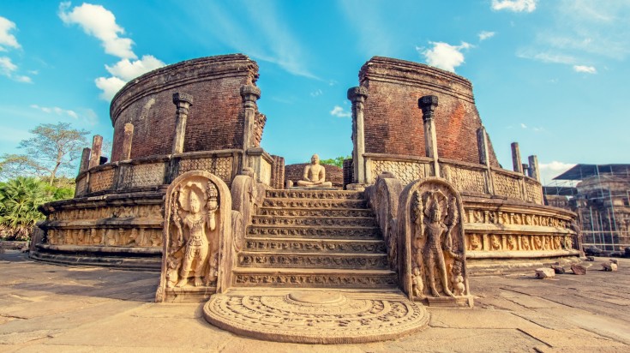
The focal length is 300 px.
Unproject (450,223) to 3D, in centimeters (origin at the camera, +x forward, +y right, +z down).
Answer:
(340, 153, 53)

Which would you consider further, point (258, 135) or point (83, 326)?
point (258, 135)

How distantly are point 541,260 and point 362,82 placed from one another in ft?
34.1

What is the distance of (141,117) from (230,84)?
551 centimetres

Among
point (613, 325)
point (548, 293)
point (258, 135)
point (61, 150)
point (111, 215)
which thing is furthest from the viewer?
point (61, 150)

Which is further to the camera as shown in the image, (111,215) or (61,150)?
(61,150)

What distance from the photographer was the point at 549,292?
411 cm

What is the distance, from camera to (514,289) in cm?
436

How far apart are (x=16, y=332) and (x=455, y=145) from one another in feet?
51.7

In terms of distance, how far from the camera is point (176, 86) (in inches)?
592

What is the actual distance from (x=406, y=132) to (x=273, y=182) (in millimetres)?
7573

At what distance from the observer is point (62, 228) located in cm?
806

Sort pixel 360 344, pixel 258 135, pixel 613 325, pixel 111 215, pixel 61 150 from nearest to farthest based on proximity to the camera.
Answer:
pixel 360 344 < pixel 613 325 < pixel 111 215 < pixel 258 135 < pixel 61 150

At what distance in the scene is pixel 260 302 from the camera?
2.93 m

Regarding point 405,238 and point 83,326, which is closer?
point 83,326

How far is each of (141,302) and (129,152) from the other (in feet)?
24.9

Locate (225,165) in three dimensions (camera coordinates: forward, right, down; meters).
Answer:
(7.50, -2.22, -0.27)

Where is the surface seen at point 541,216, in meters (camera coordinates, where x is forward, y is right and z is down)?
(7.84, 5.88, 1.04)

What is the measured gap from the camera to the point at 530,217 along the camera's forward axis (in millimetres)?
7453

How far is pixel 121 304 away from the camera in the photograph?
3.17 metres

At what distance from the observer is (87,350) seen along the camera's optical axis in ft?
6.47

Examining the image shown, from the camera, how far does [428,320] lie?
2611mm

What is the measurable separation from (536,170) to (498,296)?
12.3 metres
